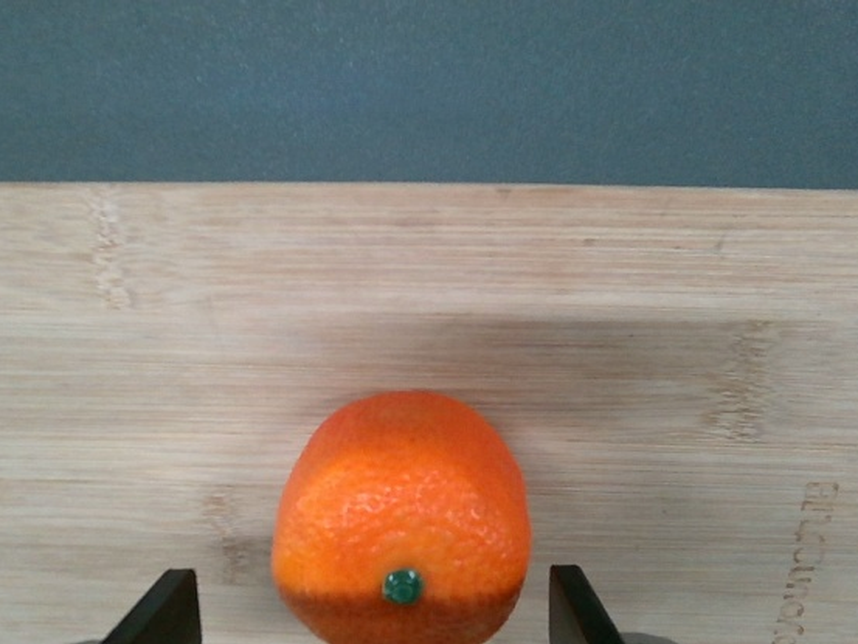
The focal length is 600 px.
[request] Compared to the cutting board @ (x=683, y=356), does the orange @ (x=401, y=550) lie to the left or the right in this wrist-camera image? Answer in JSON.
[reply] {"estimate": "left"}
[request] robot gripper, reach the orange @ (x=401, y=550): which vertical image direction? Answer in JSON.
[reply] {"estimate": "up"}
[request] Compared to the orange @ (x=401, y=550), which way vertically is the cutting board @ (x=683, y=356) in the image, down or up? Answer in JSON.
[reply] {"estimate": "up"}
